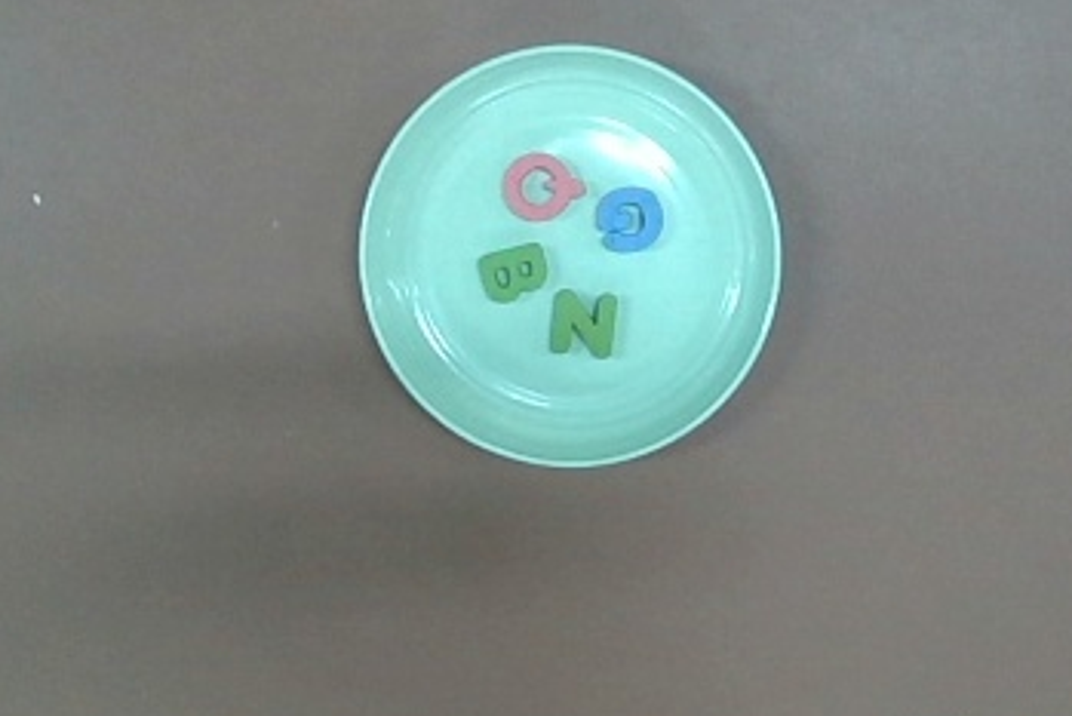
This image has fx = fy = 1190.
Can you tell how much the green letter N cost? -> No, I can't tell the price of the green letter N from a photo.
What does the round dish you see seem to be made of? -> It looks like it's made of smooth, shiny plastic, though it could be glazed ceramic.
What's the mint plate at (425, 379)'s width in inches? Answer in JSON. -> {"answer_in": 7.9}
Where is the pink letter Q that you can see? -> The pink letter Q is on the plate, next to the blue letter G.
